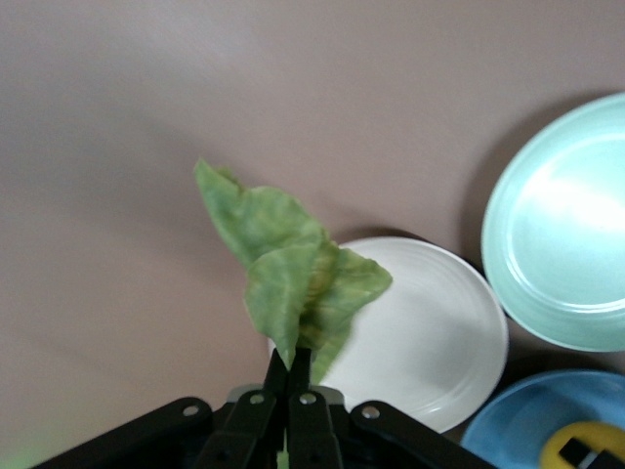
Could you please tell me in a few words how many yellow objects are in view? Just one
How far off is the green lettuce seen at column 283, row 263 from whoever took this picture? about 13.8 cm
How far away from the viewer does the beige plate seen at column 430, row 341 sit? about 33.2 cm
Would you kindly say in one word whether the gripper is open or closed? Closed
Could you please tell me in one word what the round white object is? Plate
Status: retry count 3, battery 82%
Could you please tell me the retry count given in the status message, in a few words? 3 retries
